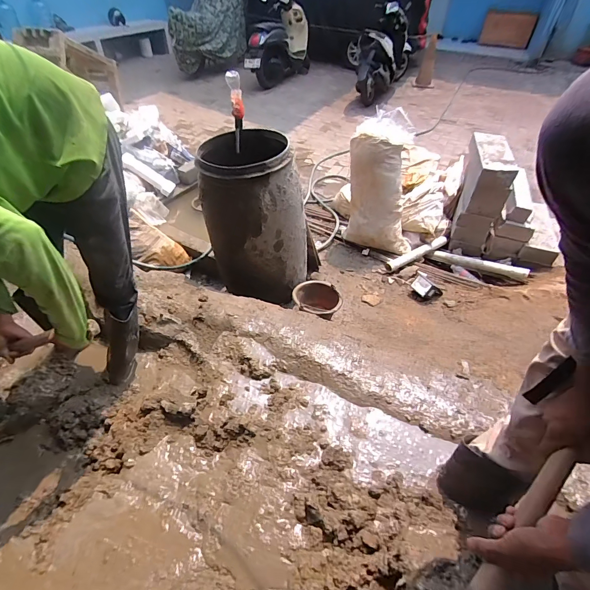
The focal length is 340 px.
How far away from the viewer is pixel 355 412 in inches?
40.22

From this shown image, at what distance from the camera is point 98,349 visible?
4.384 ft

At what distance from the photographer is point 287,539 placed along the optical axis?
813mm

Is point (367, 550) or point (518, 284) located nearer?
point (367, 550)

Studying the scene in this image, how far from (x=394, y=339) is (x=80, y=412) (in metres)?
1.353

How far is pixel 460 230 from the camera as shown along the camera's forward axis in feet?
7.179

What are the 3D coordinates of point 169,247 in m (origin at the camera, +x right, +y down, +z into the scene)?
(-0.772, -0.290, 2.074)

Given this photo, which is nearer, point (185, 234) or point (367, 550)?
point (367, 550)

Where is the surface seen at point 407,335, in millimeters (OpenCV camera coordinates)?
(571, 205, 1713)

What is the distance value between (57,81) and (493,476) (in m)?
1.329

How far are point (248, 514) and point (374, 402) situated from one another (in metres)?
0.462

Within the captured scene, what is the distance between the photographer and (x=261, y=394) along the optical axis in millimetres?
1093

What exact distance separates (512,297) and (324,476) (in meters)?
1.595

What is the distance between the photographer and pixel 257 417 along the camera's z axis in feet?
3.394

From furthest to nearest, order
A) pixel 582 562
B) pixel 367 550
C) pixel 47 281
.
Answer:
pixel 367 550 > pixel 47 281 > pixel 582 562

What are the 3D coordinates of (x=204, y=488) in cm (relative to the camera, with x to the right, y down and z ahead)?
(-24.5, 52.4, 91.2)

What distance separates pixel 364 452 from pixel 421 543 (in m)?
0.244

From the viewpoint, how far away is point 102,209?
3.038 ft

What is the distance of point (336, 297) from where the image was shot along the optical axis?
181.4cm

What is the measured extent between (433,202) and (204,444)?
6.710 ft

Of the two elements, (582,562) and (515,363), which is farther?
(515,363)

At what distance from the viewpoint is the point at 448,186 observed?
2.345 m

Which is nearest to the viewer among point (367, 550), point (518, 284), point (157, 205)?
point (367, 550)
